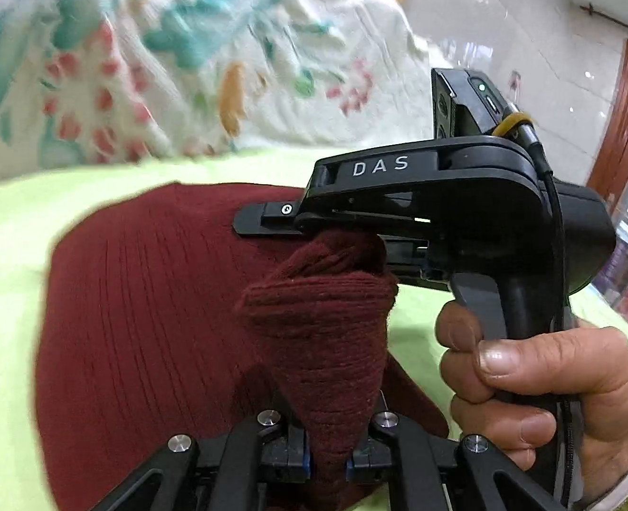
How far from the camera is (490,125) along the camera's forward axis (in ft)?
0.32

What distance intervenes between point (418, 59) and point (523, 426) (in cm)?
76.0

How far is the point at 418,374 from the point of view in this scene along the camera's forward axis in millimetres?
209

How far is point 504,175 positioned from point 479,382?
68 millimetres

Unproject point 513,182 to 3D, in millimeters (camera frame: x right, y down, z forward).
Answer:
(53, -21, 65)

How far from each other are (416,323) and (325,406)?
0.21 metres

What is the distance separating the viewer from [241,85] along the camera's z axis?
412 mm

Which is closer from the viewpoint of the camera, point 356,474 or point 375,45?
point 356,474

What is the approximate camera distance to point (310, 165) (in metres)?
0.47

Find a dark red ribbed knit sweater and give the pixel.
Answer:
[144,338]

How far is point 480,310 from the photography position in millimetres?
92

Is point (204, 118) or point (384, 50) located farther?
point (384, 50)

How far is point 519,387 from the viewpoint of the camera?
0.07 meters

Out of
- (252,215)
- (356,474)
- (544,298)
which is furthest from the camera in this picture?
(252,215)

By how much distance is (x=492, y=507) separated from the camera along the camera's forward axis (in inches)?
1.37

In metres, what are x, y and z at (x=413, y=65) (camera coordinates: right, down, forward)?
(0.226, -0.461, 0.571)

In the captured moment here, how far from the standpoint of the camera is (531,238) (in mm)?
77

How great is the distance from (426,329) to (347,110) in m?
0.46
